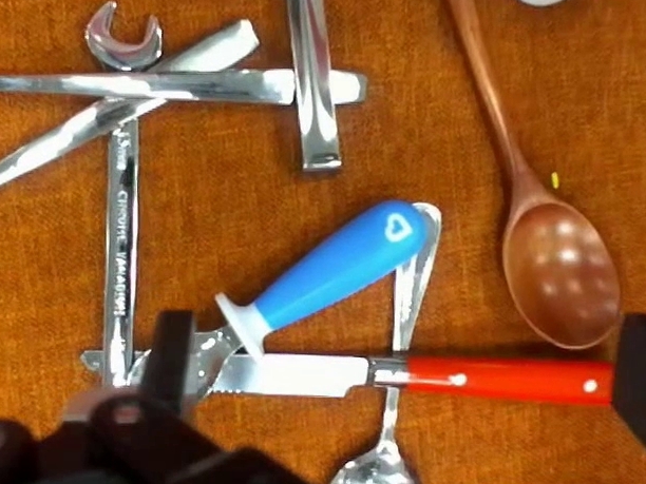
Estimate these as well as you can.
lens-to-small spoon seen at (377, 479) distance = 32.9 cm
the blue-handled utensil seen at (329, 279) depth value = 30.5 cm
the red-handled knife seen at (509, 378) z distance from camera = 32.1 cm
